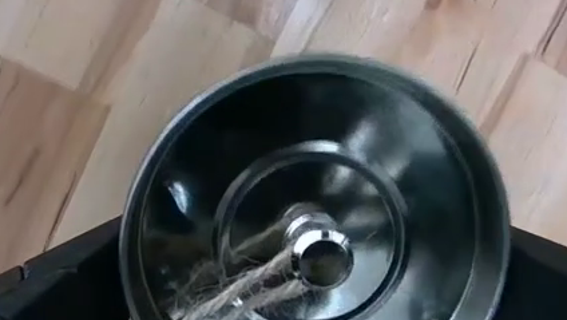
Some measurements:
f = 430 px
Prompt: Any idea how far the shiny silver cup at x=313, y=234 is from the point at x=293, y=180? Use inches. Just the number.
Response: 0.5

Prompt: Between the point at x=55, y=82 and the point at x=308, y=139, what's closest to the camera?
Response: point at x=308, y=139

Prompt: Camera distance of the shiny silver cup at x=313, y=234? Use inches. Just the number.
Response: 3.2

Prompt: please estimate depth for the point at x=66, y=101
Use inches. Just the number.
Response: 6.2

Prompt: Estimate the camera's range to the point at x=492, y=119. Use inches. Just the number.
Response: 7.2

Prompt: does the point at x=293, y=180 exceed 1 inch in distance from the camera
True or false?
Response: true

Prompt: Which one's further back, the point at x=237, y=201 or the point at x=560, y=99?
Response: point at x=560, y=99

